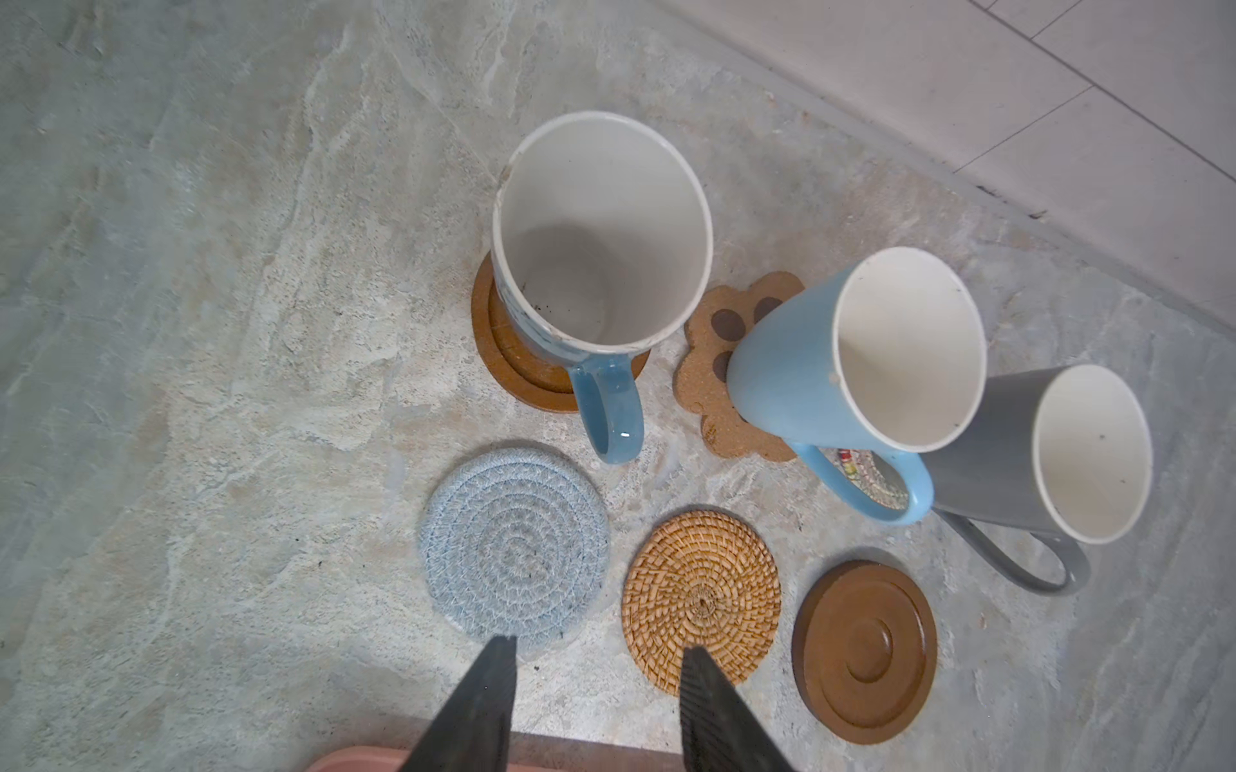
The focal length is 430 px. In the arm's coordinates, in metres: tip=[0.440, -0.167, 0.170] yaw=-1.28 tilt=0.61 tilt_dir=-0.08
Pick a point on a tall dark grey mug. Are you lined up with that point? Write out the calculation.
Tall dark grey mug: at (998, 475)
Spot straight below the gripper: (523, 533)
Offset right in the picture ≈ 0.226 m
Offset up in the picture ≈ 0.032 m
Picture right, in the arm's axes = (cos(yaw), sin(yaw)) = (cos(-1.28), sin(-1.28)) = (0.287, -0.958)
Picture up, in the arm's axes = (-sin(yaw), cos(yaw)) = (0.958, 0.287)
Move = offset right × picture right + offset up × picture up = 0.226 × (0.287, -0.958) + 0.032 × (0.958, 0.287) = (0.096, -0.207) m
Goal = tip + move = (0.440, -0.167) + (0.096, -0.207) = (0.536, -0.374) m
Length of the move = √(0.096² + (-0.207)²) = 0.228 m
Lined up (within 0.02 m)? 0.228 ≥ 0.02, so no
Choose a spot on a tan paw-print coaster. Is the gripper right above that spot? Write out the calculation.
Tan paw-print coaster: at (731, 309)
Spot straight below the gripper: (523, 533)
Offset right in the picture ≈ 0.134 m
Offset up in the picture ≈ 0.130 m
Picture right, in the arm's axes = (cos(yaw), sin(yaw)) = (cos(-1.28), sin(-1.28)) = (0.287, -0.958)
Picture up, in the arm's axes = (-sin(yaw), cos(yaw)) = (0.958, 0.287)
Move = offset right × picture right + offset up × picture up = 0.134 × (0.287, -0.958) + 0.130 × (0.958, 0.287) = (0.163, -0.091) m
Goal = tip + move = (0.440, -0.167) + (0.163, -0.091) = (0.603, -0.258) m
Length of the move = √(0.163² + (-0.091)²) = 0.187 m
Lined up (within 0.02 m)? 0.187 ≥ 0.02, so no
